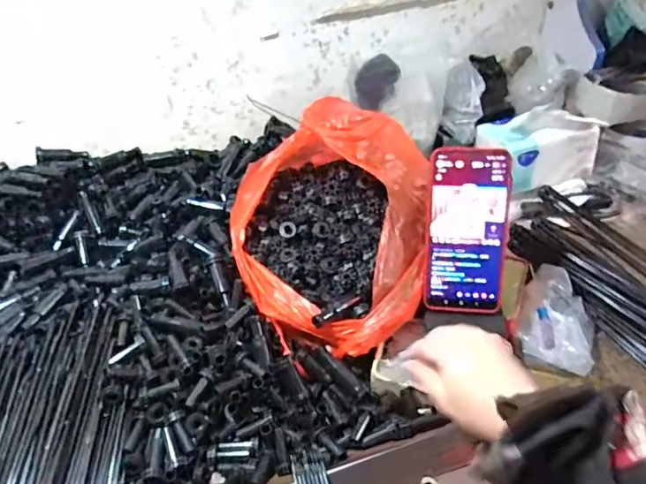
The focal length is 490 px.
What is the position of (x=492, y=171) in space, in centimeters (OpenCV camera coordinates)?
(16.6, -6.9, 48.3)

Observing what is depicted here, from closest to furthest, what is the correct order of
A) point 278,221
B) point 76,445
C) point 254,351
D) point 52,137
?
1. point 76,445
2. point 254,351
3. point 278,221
4. point 52,137

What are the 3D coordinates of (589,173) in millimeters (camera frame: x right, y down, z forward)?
(396, -102, 732)

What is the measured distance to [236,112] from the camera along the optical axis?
763 mm

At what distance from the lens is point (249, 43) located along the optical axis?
0.703 metres

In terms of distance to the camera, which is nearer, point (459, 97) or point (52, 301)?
point (52, 301)

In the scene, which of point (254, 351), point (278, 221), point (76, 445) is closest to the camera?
point (76, 445)

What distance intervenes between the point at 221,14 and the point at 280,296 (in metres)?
0.413

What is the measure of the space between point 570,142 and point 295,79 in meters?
0.402

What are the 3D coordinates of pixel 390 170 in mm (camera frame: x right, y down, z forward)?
(72, -77, 530)

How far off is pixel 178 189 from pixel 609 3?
0.754 m

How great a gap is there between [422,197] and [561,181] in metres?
0.329

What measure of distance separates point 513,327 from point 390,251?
0.163 metres

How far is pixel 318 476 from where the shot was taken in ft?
1.382

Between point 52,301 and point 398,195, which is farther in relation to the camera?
point 52,301

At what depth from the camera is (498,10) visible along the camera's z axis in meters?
0.800

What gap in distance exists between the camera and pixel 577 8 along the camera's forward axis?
76.4 cm

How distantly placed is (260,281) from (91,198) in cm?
33.6

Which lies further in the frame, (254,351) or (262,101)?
(262,101)

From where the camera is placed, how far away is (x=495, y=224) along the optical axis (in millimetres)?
492

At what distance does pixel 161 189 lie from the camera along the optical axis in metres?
0.689

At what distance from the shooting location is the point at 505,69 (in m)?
0.775

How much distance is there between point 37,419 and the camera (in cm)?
44.4
